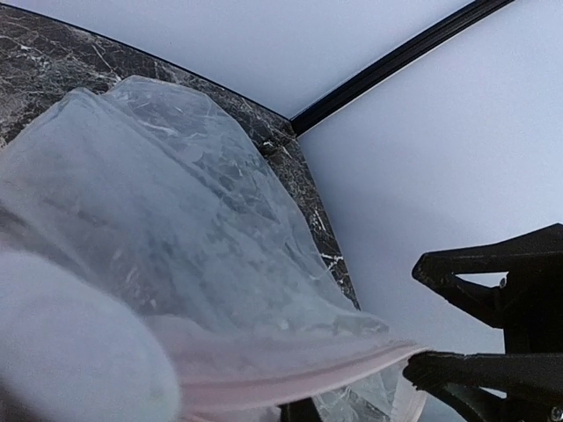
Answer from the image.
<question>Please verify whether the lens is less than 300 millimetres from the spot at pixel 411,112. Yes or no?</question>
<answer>No.</answer>
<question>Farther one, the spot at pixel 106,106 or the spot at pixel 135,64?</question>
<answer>The spot at pixel 135,64 is deeper.</answer>
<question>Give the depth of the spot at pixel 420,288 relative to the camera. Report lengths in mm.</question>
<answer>The spot at pixel 420,288 sits about 492 millimetres away.</answer>
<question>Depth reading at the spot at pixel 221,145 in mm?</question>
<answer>About 382 millimetres.</answer>
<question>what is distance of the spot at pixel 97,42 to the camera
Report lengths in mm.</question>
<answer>Roughly 282 millimetres from the viewpoint.</answer>
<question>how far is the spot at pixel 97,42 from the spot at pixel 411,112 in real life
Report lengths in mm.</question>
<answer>Best guess: 540 millimetres.</answer>
